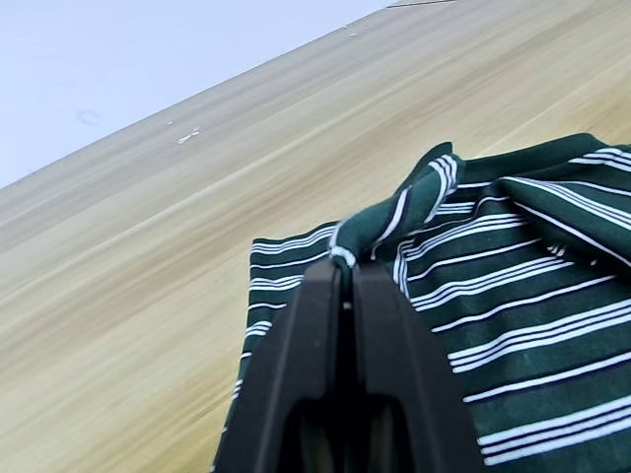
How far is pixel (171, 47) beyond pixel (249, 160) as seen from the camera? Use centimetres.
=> 11
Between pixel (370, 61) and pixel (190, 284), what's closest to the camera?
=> pixel (190, 284)
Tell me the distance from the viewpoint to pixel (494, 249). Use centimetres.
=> 16
